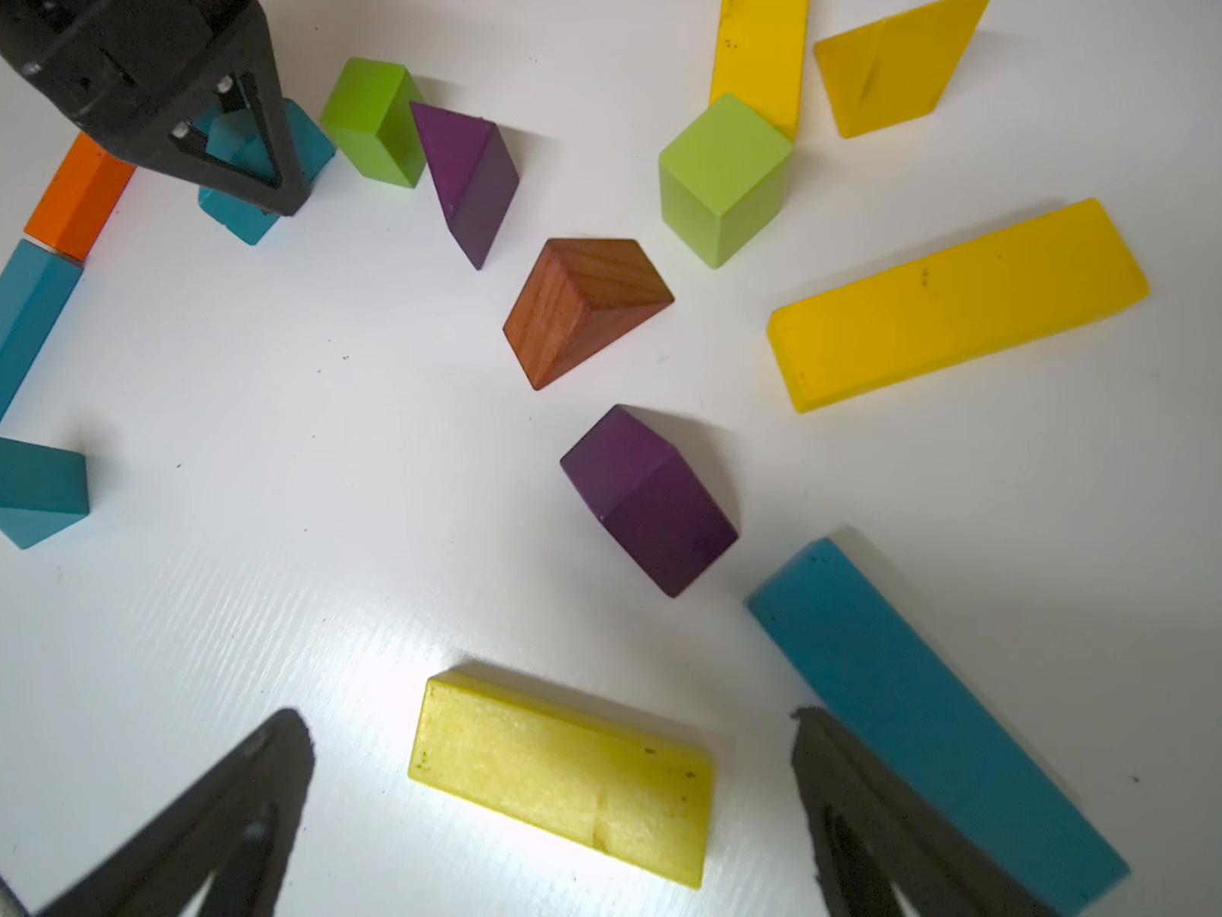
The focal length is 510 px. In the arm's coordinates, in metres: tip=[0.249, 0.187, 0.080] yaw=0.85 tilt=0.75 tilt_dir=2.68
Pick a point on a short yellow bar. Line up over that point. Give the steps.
Short yellow bar: pixel (562, 782)
Spot straight below the gripper: (599, 678)
Gap right in the image ≈ -0.010 m
Gap up in the image ≈ -0.025 m
Image right, in the arm's axes = (cos(yaw), sin(yaw)) = (cos(0.85), sin(0.85)) = (0.660, 0.751)
Image up, in the arm's axes = (-sin(yaw), cos(yaw)) = (-0.751, 0.660)
Move = gap right × image right + gap up × image up = -0.010 × (0.660, 0.751) + (-0.025) × (-0.751, 0.660) = (0.012, -0.024) m
Goal = tip + move = (0.249, 0.187) + (0.012, -0.024) = (0.261, 0.163) m
Distance to move = √(0.012² + (-0.024)²) = 0.027 m
Lined up already (within 0.02 m)? 0.027 ≥ 0.02, so no
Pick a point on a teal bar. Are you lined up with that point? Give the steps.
Teal bar: pixel (930, 714)
Spot straight below the gripper: (599, 678)
Gap right in the image ≈ 0.087 m
Gap up in the image ≈ -0.003 m
Image right, in the arm's axes = (cos(yaw), sin(yaw)) = (cos(0.85), sin(0.85)) = (0.660, 0.751)
Image up, in the arm's axes = (-sin(yaw), cos(yaw)) = (-0.751, 0.660)
Move = gap right × image right + gap up × image up = 0.087 × (0.660, 0.751) + (-0.003) × (-0.751, 0.660) = (0.060, 0.063) m
Goal = tip + move = (0.249, 0.187) + (0.060, 0.063) = (0.309, 0.250) m
Distance to move = √(0.060² + 0.063²) = 0.087 m
Lined up (within 0.02 m)? 0.087 ≥ 0.02, so no
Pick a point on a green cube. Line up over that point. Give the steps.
Green cube: pixel (720, 178)
Spot straight below the gripper: (599, 678)
Gap right in the image ≈ 0.045 m
Gap up in the image ≈ 0.141 m
Image right, in the arm's axes = (cos(yaw), sin(yaw)) = (cos(0.85), sin(0.85)) = (0.660, 0.751)
Image up, in the arm's axes = (-sin(yaw), cos(yaw)) = (-0.751, 0.660)
Move = gap right × image right + gap up × image up = 0.045 × (0.660, 0.751) + 0.141 × (-0.751, 0.660) = (-0.076, 0.127) m
Goal = tip + move = (0.249, 0.187) + (-0.076, 0.127) = (0.173, 0.314) m
Distance to move = √((-0.076)² + 0.127²) = 0.148 m
Lined up already (within 0.02 m)? 0.148 ≥ 0.02, so no
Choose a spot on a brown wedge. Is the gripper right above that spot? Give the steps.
Brown wedge: pixel (583, 311)
Spot straight below the gripper: (599, 678)
Gap right in the image ≈ 0.002 m
Gap up in the image ≈ 0.105 m
Image right, in the arm's axes = (cos(yaw), sin(yaw)) = (cos(0.85), sin(0.85)) = (0.660, 0.751)
Image up, in the arm's axes = (-sin(yaw), cos(yaw)) = (-0.751, 0.660)
Move = gap right × image right + gap up × image up = 0.002 × (0.660, 0.751) + 0.105 × (-0.751, 0.660) = (-0.078, 0.071) m
Goal = tip + move = (0.249, 0.187) + (-0.078, 0.071) = (0.171, 0.258) m
Distance to move = √((-0.078)² + 0.071²) = 0.105 m
Lined up (within 0.02 m)? 0.105 ≥ 0.02, so no
